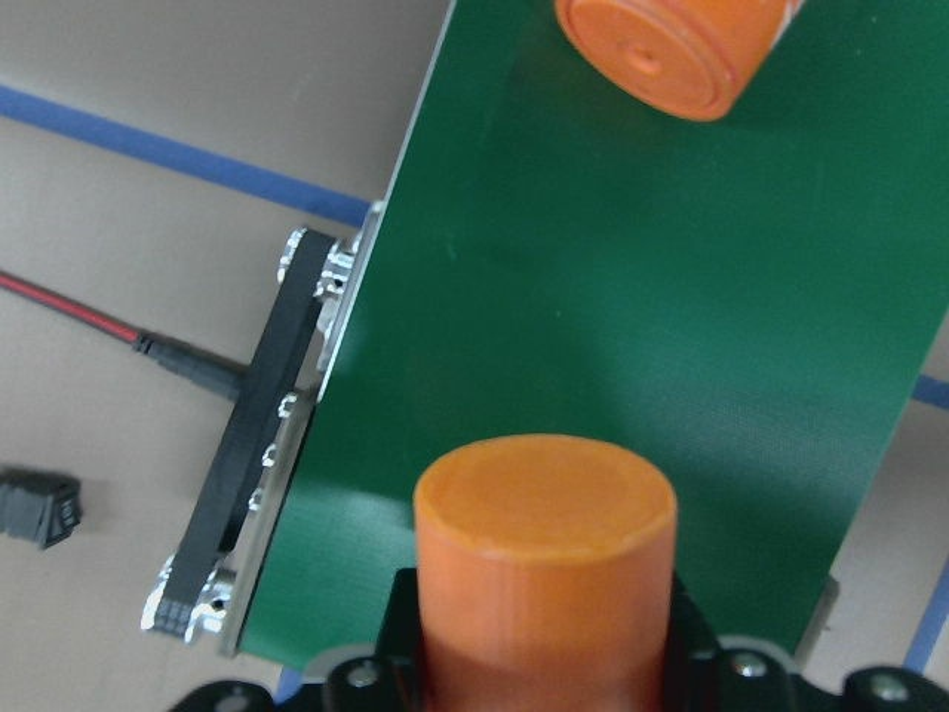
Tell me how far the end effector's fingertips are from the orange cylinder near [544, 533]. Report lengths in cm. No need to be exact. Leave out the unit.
4
